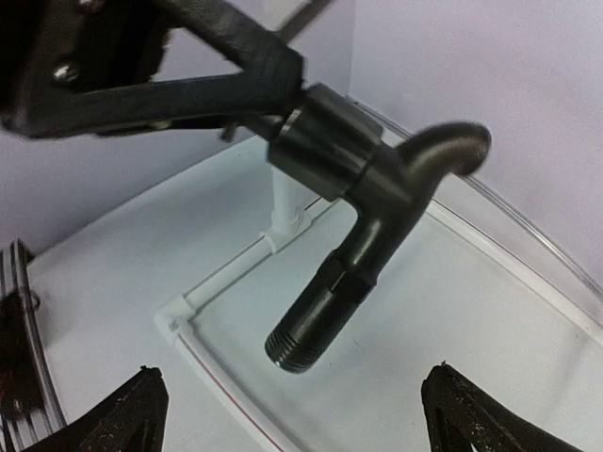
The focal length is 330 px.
**whats the distance gripper tips -> the dark faucet
Round it.**
7 cm

